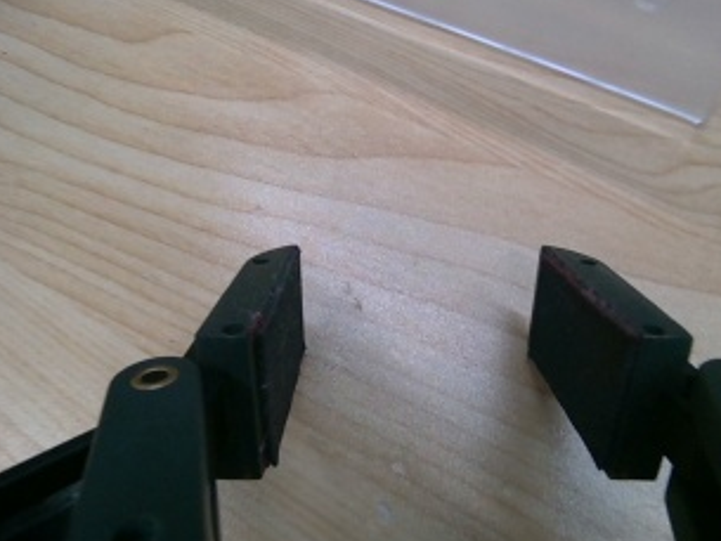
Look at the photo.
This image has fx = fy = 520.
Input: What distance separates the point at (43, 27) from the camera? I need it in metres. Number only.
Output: 0.169
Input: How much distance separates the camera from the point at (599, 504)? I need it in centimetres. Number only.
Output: 9.7
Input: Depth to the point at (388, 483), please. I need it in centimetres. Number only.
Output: 10.0
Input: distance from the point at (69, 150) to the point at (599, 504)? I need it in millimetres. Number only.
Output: 155
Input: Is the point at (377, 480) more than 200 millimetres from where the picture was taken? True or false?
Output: False
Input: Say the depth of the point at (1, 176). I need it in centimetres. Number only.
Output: 14.0
